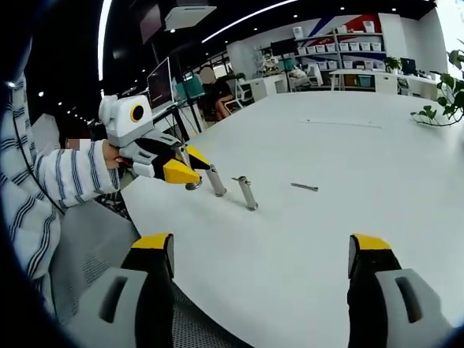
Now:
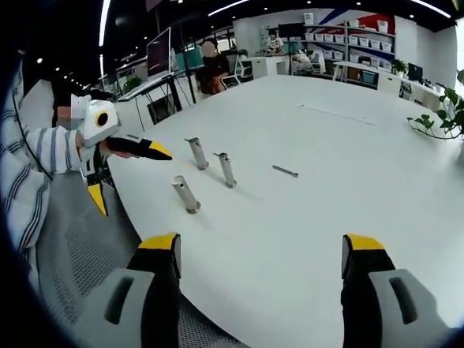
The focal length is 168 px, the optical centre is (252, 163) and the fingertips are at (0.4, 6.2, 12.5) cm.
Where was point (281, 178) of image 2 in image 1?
[302, 195]
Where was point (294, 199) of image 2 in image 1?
[317, 213]
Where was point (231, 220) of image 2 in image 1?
[257, 242]
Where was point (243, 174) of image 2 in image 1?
[263, 195]
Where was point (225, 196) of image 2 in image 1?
[247, 219]
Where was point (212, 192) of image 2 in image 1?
[234, 217]
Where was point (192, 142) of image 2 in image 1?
[208, 169]
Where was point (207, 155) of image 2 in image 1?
[224, 181]
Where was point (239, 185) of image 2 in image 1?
[261, 207]
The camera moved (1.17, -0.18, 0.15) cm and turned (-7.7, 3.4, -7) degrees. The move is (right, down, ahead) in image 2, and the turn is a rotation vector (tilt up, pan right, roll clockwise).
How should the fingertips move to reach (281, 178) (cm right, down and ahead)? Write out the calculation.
In image 1: (302, 195)
Lens distortion: small
With the camera's turn undone = (302, 195) rotated by (7.7, -3.4, 7) degrees = (288, 177)
Disparity in x = 288 − 281 = 7 px, too small to triangulate
Depth ≈ 28.0 cm
Right of the camera ≈ 4.9 cm
Down from the camera ≈ 2.7 cm
Offset = (right, down, depth) − fingertips = (4.9, 2.7, 28.0) − (0.4, 6.2, 12.5) = (4.5, -3.5, 15.5) cm
Would the fingertips close on that exact spot? no
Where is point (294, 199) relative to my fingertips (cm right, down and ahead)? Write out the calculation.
In image 1: (317, 213)
Lens distortion: small
With the camera's turn undone = (317, 213) rotated by (7.7, -3.4, 7) degrees = (299, 195)
Disparity in x = 299 − 294 = 5 px, too small to triangulate
Depth ≈ 24.3 cm
Right of the camera ≈ 6.3 cm
Down from the camera ≈ 5.5 cm
Offset = (right, down, depth) − fingertips = (6.3, 5.5, 24.3) − (0.4, 6.2, 12.5) = (5.9, -0.7, 11.8) cm
Would the fingertips close on that exact spot? no
